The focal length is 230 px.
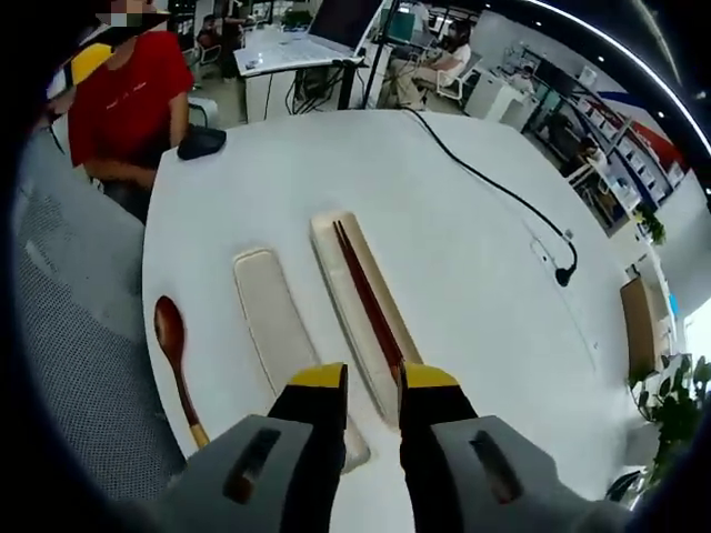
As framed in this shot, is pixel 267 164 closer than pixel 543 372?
No

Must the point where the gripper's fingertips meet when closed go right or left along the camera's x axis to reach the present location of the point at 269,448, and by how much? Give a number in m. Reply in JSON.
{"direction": "left", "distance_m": 0.039}

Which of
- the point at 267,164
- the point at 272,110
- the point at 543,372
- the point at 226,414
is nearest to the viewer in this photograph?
the point at 226,414

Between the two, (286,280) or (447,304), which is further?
(447,304)

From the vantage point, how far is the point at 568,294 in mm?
323

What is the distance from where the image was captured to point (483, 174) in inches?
17.22

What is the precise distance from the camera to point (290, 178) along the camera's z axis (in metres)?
0.313

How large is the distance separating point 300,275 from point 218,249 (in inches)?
4.23

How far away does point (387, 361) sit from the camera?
0.689ft

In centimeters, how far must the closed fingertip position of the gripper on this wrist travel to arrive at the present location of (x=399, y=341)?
9.3

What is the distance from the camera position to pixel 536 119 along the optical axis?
10.000 ft

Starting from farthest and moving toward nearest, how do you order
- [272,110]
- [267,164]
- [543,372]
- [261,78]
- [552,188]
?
[272,110] → [261,78] → [552,188] → [267,164] → [543,372]

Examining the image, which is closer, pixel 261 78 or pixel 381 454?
pixel 381 454

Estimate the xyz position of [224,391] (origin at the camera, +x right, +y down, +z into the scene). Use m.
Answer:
(-0.132, 0.122, 0.164)

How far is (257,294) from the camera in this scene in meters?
0.220

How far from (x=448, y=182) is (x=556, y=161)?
15.683 feet

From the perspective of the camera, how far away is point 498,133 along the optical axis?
643mm

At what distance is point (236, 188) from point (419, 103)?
2.335 meters

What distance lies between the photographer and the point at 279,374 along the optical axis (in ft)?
0.611

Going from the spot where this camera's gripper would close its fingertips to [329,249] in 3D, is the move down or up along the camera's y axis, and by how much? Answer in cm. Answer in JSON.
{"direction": "up", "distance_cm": 6.8}

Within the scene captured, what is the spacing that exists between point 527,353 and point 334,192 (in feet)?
1.140

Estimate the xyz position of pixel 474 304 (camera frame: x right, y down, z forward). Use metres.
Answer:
(0.134, 0.055, 0.268)

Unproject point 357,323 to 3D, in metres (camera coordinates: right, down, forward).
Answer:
(-0.010, 0.062, 0.226)

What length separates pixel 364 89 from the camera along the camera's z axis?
162.6cm

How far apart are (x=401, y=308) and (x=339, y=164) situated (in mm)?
239

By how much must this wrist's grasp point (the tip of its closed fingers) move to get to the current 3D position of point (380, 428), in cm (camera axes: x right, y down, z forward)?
(0.1, 10.1, 5.1)

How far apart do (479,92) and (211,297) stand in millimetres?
3886
